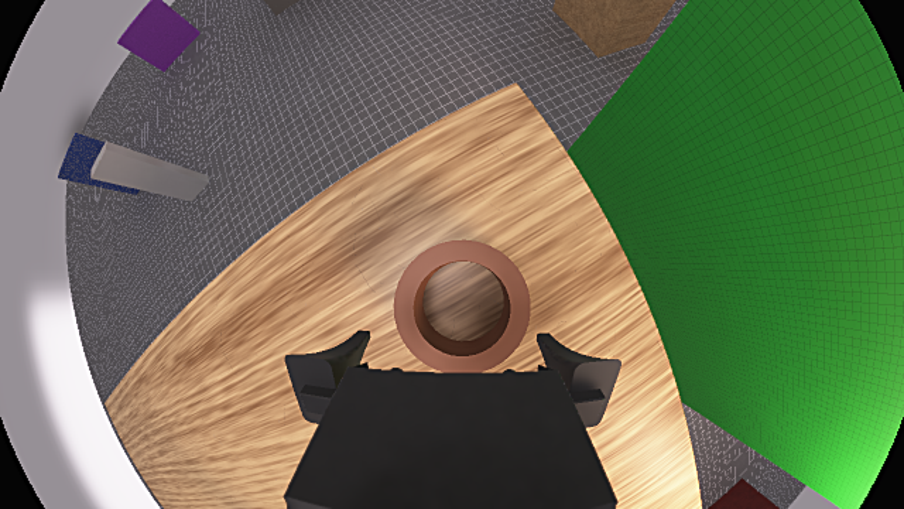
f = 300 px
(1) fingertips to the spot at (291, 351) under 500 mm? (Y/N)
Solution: Y
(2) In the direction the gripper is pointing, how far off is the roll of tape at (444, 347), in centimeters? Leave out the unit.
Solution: 9.0
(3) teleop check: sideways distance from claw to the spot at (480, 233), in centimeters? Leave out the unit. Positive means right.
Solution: 2.5
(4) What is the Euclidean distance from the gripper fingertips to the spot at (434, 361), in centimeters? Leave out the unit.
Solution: 10.0
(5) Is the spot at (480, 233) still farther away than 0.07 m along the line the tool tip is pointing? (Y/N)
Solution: Y
